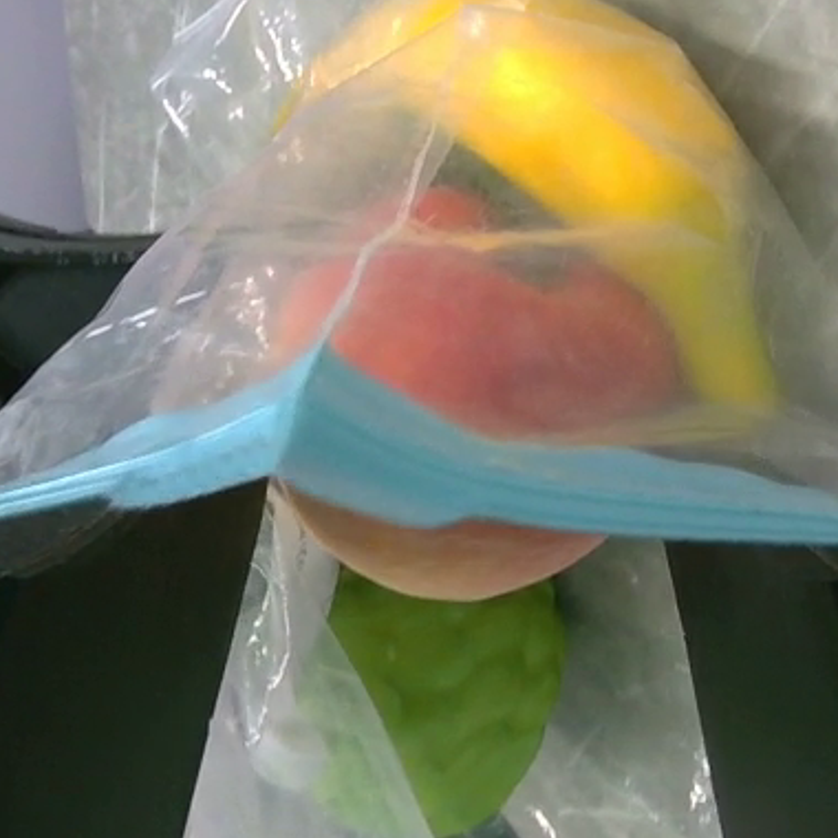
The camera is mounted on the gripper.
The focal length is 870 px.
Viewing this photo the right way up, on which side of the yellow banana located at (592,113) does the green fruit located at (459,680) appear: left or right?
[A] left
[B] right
A
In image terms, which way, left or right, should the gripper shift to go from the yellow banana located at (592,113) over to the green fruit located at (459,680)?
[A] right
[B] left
B
